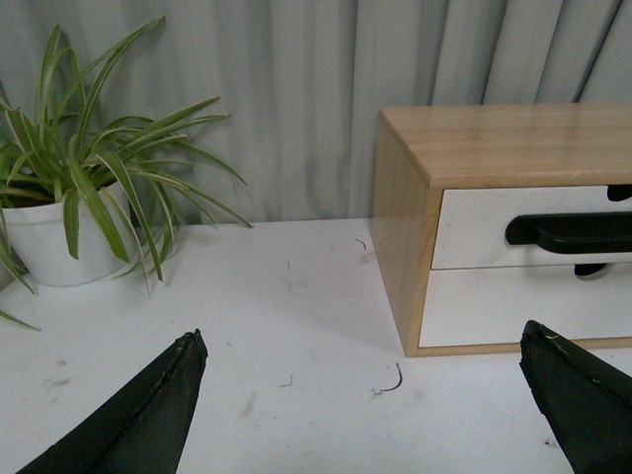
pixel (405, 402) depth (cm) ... 36.9
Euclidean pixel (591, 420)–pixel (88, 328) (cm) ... 51.0
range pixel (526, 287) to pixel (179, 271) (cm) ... 43.6
